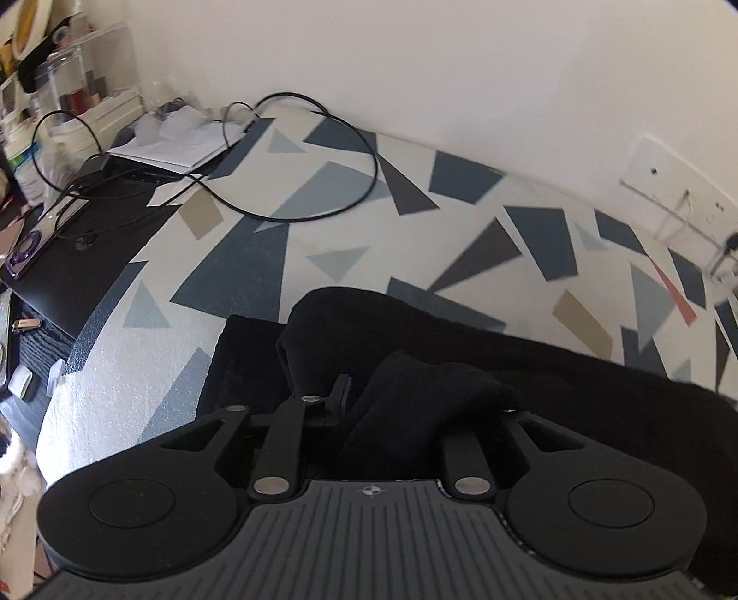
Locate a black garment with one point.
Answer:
[577,397]

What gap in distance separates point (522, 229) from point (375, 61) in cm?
29.8

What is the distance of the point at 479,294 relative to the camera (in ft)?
1.03

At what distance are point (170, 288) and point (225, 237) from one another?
0.08 m

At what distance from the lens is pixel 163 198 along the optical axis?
36.3 cm

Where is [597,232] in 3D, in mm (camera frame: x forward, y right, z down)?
(403, 319, -102)

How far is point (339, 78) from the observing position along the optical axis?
41.8cm

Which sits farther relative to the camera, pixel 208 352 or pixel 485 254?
pixel 485 254

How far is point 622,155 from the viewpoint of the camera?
0.36m

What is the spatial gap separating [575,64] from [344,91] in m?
0.33

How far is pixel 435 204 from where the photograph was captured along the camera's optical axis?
382 millimetres

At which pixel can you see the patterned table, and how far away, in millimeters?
(239,277), 301 millimeters

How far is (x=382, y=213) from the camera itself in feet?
1.20

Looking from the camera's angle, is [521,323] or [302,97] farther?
[302,97]

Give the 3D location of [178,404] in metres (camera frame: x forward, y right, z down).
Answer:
(0.246, -0.160, 0.083)

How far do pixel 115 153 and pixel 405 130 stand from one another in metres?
0.46

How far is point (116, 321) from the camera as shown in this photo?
274 mm

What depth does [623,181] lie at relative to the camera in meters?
0.39
